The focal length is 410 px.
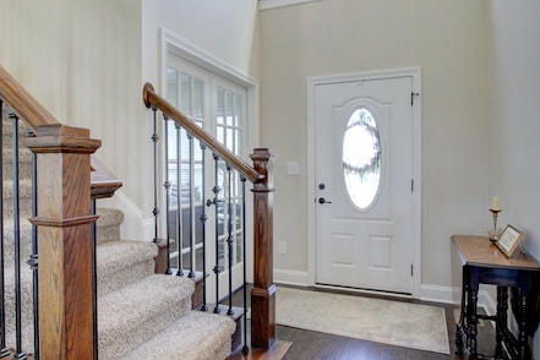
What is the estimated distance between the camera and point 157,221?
8.02 ft

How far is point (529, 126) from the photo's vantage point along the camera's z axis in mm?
2406

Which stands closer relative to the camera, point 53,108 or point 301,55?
point 53,108

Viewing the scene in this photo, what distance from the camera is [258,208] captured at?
225 cm

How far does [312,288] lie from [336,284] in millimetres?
226

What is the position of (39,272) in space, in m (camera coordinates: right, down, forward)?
(-0.61, 0.24, 1.04)

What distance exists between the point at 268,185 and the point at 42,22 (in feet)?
5.89

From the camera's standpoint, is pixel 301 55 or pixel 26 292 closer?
pixel 26 292

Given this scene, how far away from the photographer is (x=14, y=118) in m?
1.19

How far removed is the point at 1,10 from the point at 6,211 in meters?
1.44

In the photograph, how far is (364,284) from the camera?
3898 mm

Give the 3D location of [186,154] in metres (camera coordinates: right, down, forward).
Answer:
(-0.63, -0.19, 3.01)

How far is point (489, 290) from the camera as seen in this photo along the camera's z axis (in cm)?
351

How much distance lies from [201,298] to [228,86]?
2.02m

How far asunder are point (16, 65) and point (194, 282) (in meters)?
1.84

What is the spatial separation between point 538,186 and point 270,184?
1.43 m

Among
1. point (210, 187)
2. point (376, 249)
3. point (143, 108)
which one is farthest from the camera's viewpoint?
point (376, 249)

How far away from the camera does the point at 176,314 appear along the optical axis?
207 centimetres

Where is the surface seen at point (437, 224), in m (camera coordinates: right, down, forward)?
(1.46, 0.39, 3.69)

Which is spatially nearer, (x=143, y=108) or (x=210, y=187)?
(x=143, y=108)

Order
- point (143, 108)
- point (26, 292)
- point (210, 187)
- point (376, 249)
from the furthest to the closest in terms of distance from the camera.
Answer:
point (376, 249) > point (210, 187) > point (143, 108) > point (26, 292)

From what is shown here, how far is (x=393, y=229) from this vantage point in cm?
380

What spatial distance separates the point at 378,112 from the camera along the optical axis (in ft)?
12.6
